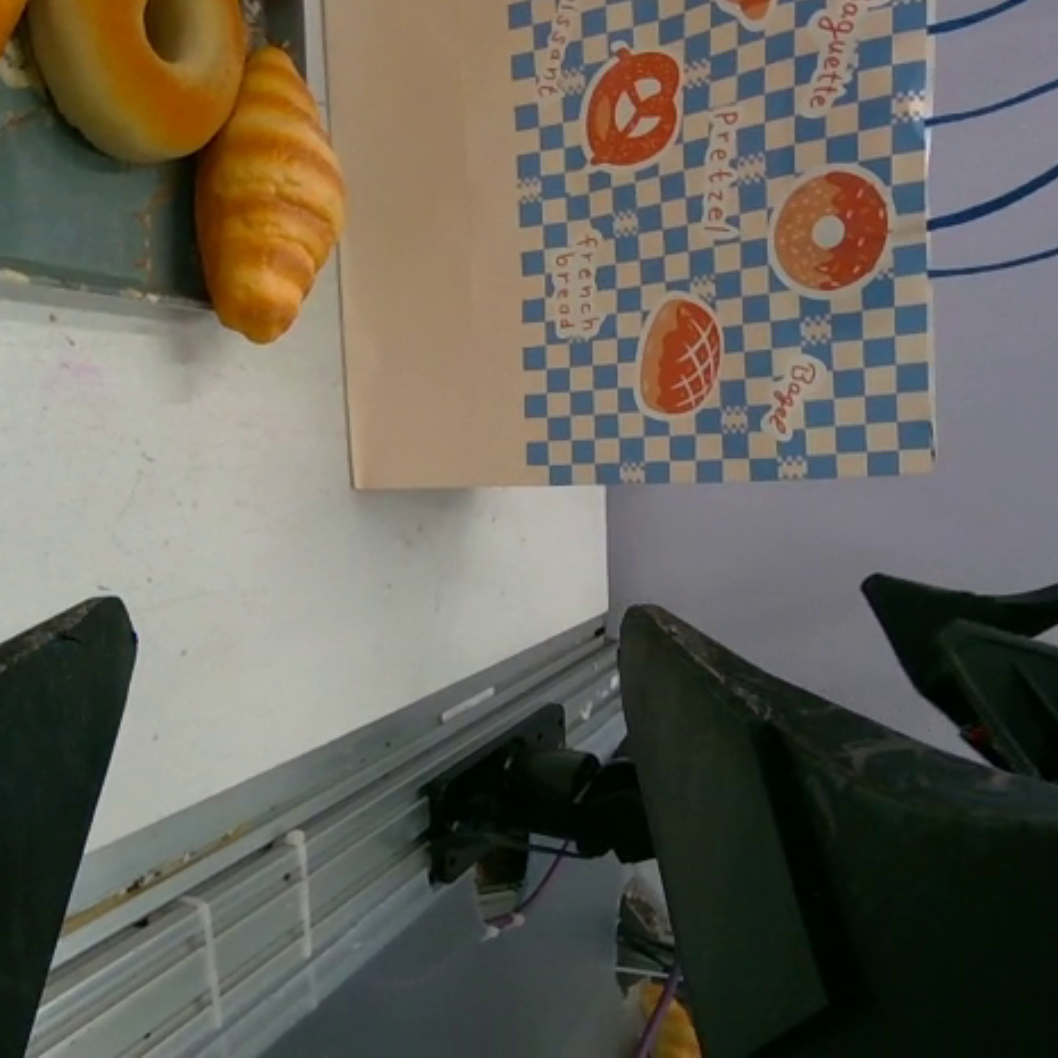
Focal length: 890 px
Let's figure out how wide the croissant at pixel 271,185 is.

about 6.2 cm

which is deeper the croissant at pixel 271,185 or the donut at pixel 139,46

the croissant

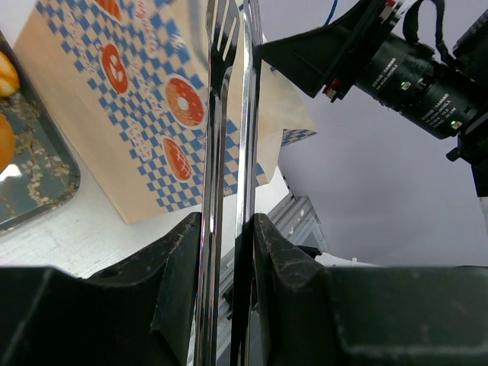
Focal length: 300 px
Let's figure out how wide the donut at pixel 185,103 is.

about 4.5 cm

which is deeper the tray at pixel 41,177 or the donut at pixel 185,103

the tray

